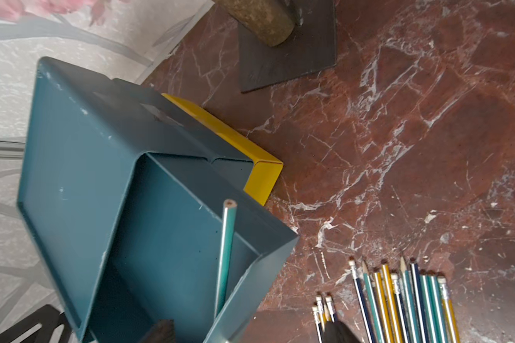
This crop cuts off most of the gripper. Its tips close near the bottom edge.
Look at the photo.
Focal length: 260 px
The gap from the gripper tips to the teal pencil near (225, 257) is around 5.1 cm.
